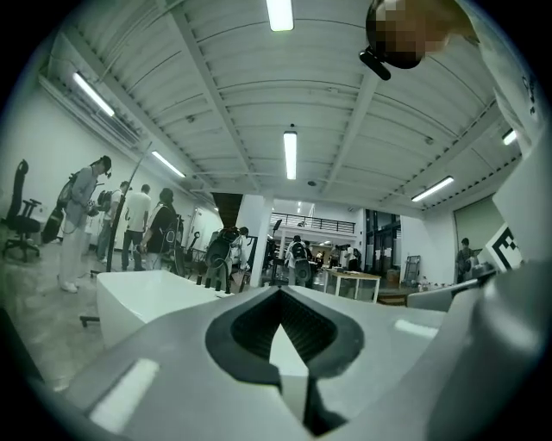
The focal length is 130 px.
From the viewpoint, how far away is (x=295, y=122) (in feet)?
5.474

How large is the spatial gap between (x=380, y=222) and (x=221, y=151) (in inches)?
289.98

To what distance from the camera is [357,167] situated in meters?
2.306

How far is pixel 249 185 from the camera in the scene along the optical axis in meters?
3.857

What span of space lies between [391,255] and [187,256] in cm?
787.5

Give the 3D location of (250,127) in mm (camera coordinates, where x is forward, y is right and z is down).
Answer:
(1869, -448, -1548)

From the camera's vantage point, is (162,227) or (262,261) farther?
(262,261)

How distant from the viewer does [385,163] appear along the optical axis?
1.951 m

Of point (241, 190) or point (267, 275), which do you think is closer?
point (267, 275)

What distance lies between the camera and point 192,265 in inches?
124.35

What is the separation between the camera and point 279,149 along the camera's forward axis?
2.294 m

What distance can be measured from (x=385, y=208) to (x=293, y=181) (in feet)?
9.564

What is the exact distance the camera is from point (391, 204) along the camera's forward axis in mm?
3229

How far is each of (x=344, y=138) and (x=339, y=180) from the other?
1.298 meters

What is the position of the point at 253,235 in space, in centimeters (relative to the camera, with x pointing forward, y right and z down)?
(432.8, -82.4, 50.8)

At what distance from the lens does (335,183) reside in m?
3.101

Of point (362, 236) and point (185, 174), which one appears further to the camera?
point (362, 236)

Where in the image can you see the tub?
[142,298]
